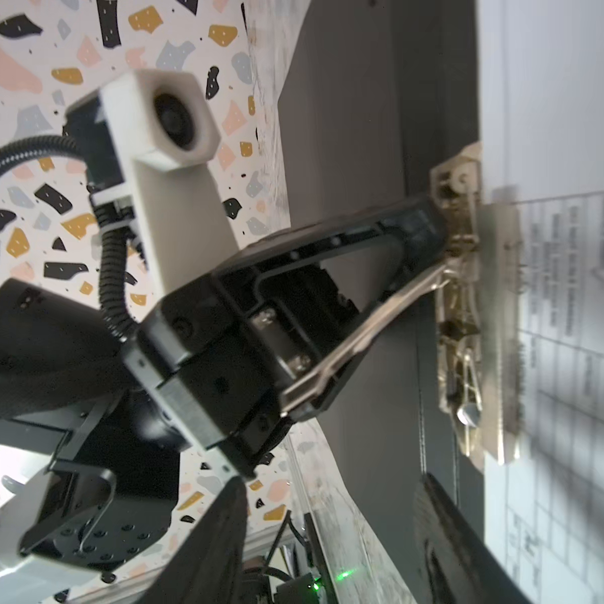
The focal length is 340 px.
Prompt: Tell me the horizontal and vertical moves to align the end effector with the metal clip at [462, 323].
[A] 44 millimeters left / 32 millimeters down [B] 44 millimeters right / 32 millimeters down [C] 44 millimeters right / 32 millimeters up [D] 44 millimeters left / 32 millimeters up
Response: [C] 44 millimeters right / 32 millimeters up

Prompt: How far in front of the end effector tip, along its axis, is the metal clip at [462, 323] (mm)?
Response: 32 millimeters.

